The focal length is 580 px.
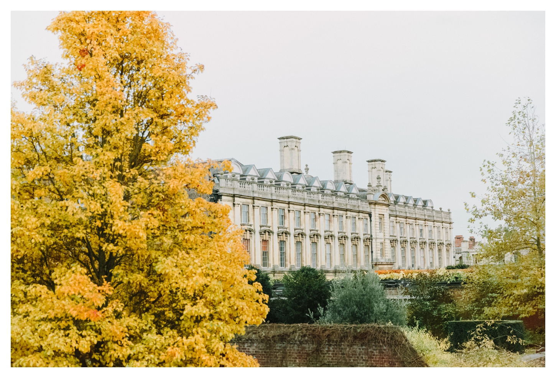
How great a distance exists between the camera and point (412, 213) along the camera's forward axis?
62.3 metres

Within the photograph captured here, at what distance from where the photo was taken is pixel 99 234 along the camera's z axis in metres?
11.3

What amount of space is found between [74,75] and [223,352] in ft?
20.7

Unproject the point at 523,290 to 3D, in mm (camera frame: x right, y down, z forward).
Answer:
(7490, 3082, 17812)

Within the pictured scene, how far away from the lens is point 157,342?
10.7 meters

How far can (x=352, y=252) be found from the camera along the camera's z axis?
51.5 m

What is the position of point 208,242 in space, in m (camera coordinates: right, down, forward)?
(-1.43, 1.09, 11.95)

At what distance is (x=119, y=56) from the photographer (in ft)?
39.0

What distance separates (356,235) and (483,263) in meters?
30.4

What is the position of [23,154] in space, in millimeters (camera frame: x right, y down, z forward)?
(-5005, -676, 11508)

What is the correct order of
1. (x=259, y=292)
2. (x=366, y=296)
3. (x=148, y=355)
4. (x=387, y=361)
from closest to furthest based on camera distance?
(x=148, y=355)
(x=387, y=361)
(x=366, y=296)
(x=259, y=292)

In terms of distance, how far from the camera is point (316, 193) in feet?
155

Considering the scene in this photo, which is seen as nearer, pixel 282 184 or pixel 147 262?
pixel 147 262

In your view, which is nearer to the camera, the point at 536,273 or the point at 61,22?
the point at 61,22

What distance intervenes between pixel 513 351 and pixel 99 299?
47.4 ft

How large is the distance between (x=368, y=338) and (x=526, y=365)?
4.37m

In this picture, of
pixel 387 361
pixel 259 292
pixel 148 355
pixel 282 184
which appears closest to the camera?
pixel 148 355

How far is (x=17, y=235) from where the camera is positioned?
35.6 feet

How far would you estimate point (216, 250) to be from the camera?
1177cm

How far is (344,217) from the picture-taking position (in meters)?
50.9

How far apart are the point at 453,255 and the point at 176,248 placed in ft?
199

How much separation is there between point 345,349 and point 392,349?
4.65 feet

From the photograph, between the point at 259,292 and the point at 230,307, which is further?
the point at 259,292
